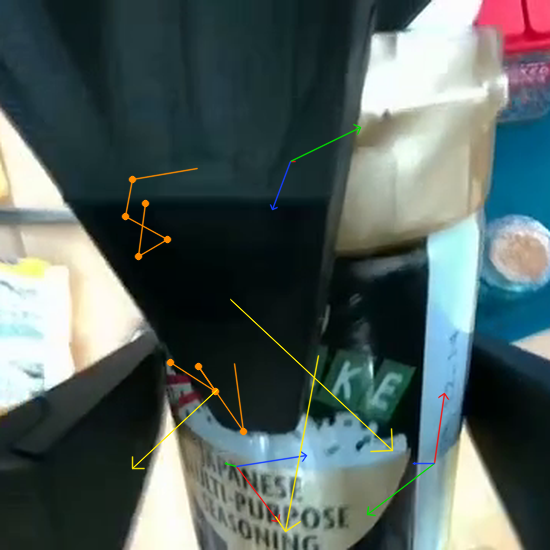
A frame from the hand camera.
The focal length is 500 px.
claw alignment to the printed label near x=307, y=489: 0.5 centimetres to the left; 0.5 centimetres down
